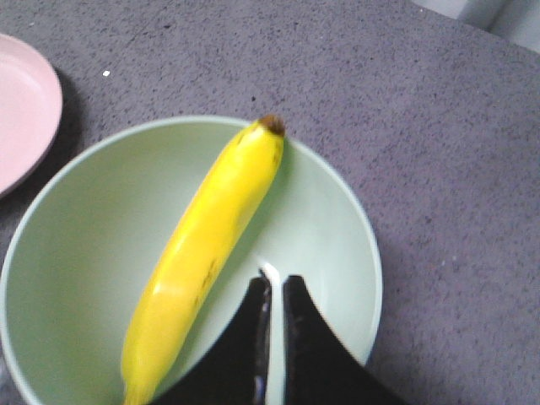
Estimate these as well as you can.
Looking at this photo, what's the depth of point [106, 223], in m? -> Point [106, 223] sits about 0.28 m away.
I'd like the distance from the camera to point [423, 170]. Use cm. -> Point [423, 170] sits about 38 cm away.
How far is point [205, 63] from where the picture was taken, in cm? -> Looks like 42 cm.
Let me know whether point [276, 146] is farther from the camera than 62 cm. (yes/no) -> No.
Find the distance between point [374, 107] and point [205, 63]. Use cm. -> Estimated: 18 cm.
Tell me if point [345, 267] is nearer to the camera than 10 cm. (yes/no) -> No.
